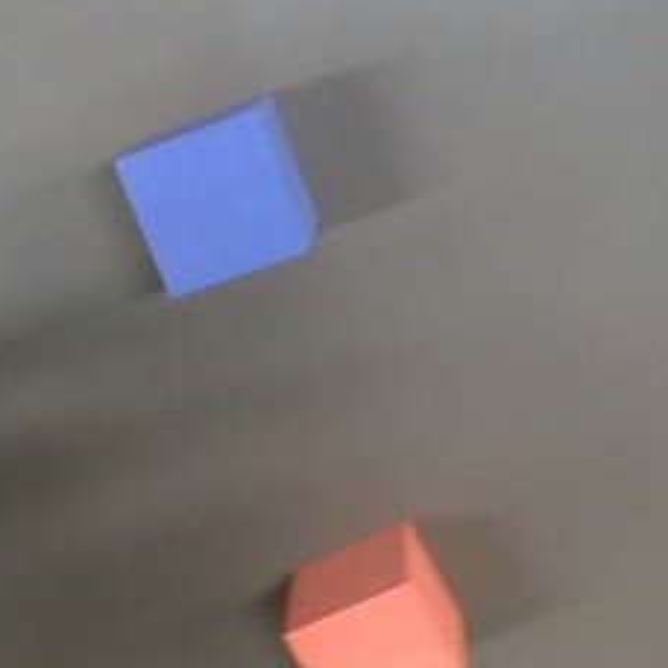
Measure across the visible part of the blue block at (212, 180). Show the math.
Actual size ≈ 6.2 cm
Opposite edges: (190, 124), (248, 271)
Size in the image = √((248 - 190)² + (271 - 124)²) = 158 px
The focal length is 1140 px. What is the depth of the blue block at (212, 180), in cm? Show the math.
Depth = focal length × actual size / size in the image = 1140 × 6.2 / 158 = 44.7 cm
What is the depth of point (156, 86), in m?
0.49
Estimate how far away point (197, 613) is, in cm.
56.7
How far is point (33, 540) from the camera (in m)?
0.56
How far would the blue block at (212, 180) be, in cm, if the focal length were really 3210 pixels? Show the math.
Depth = focal length × actual size / size in the image = 3210 × 6.2 / 158 = 126.0 cm
